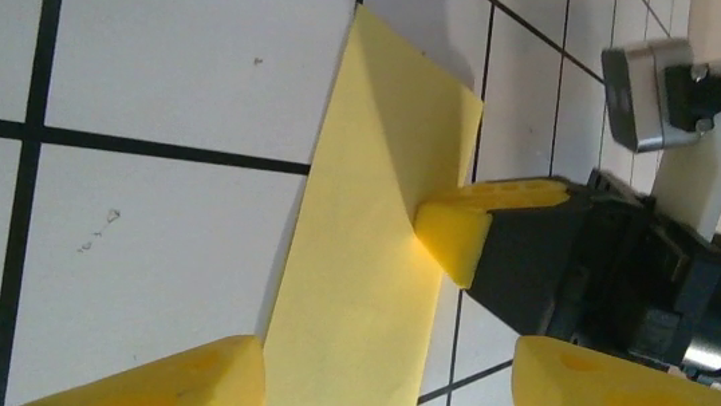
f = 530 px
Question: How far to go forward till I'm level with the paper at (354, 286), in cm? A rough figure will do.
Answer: approx. 10 centimetres

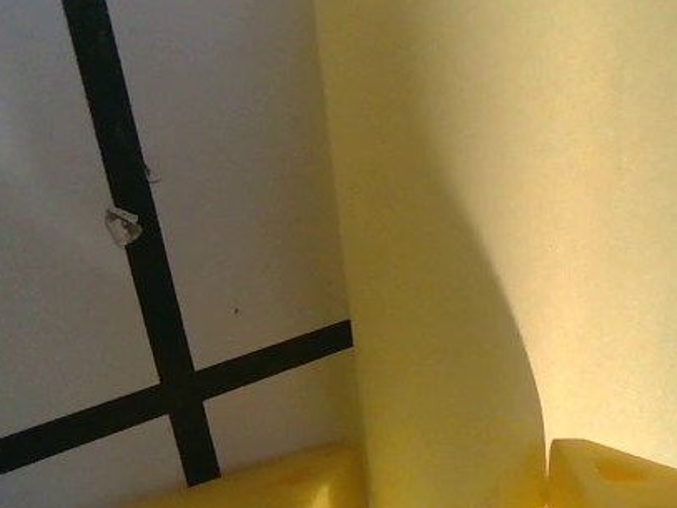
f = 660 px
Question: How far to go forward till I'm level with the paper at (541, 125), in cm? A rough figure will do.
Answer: approx. 2 centimetres

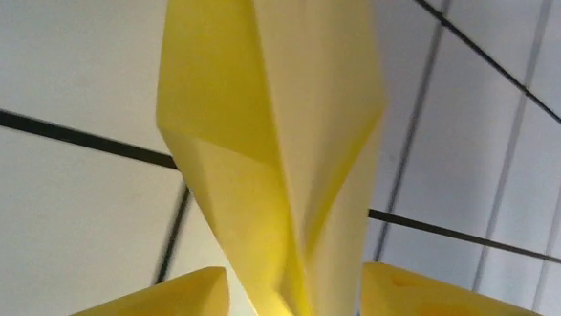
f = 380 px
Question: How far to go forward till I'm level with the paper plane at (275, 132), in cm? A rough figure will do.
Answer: approx. 5 centimetres

